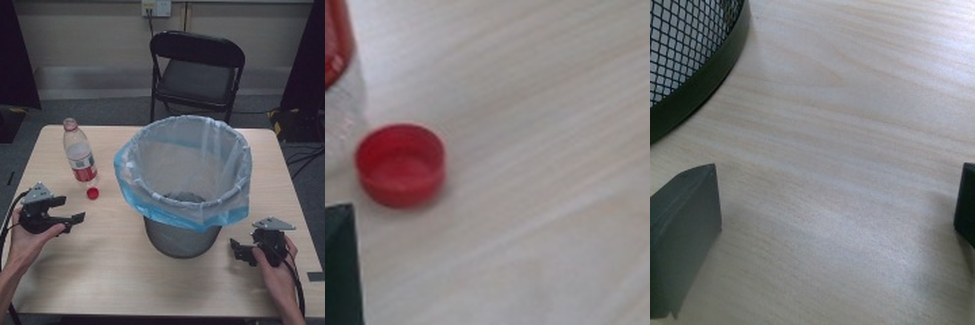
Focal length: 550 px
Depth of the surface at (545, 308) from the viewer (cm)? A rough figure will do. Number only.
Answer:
18
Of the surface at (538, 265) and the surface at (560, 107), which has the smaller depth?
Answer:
surface at (538, 265)
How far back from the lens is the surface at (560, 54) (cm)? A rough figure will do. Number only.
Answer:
27
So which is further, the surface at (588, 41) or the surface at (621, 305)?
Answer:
surface at (588, 41)
